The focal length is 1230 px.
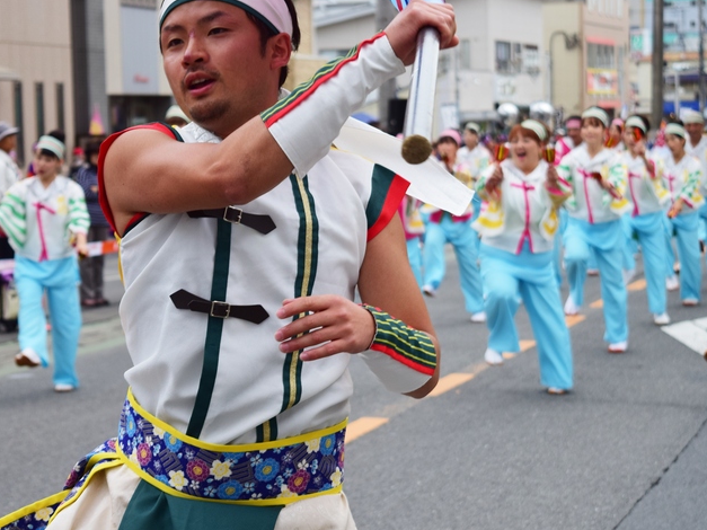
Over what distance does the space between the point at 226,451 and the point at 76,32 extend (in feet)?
93.9

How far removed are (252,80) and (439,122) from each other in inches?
1434

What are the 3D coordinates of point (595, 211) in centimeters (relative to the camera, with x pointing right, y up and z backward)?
(224, 50, -1134)

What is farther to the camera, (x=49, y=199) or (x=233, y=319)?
(x=49, y=199)

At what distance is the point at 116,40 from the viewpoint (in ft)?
100

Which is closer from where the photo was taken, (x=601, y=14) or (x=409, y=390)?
(x=409, y=390)

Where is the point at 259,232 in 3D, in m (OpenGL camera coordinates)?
(-0.17, 0.06, -2.20)

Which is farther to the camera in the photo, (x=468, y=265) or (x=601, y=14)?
(x=601, y=14)

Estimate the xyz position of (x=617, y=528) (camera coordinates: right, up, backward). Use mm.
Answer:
(1126, -1123, -5216)

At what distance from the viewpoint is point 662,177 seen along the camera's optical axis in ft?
44.6

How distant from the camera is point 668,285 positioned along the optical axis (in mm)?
14799

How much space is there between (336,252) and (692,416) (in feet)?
18.4

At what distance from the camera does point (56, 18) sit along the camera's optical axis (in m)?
28.0

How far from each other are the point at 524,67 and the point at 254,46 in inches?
2268

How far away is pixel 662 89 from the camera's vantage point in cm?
3272

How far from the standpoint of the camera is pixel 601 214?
11.3 metres

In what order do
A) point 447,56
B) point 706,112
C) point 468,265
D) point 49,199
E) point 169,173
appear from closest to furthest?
point 169,173, point 49,199, point 468,265, point 447,56, point 706,112

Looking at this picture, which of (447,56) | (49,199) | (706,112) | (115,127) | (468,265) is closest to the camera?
(49,199)

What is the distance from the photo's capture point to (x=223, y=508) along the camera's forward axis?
7.47 feet

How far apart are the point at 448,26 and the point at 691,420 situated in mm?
5860

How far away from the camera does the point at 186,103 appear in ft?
7.43

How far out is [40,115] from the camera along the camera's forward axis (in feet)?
90.6

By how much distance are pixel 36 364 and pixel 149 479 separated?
674cm
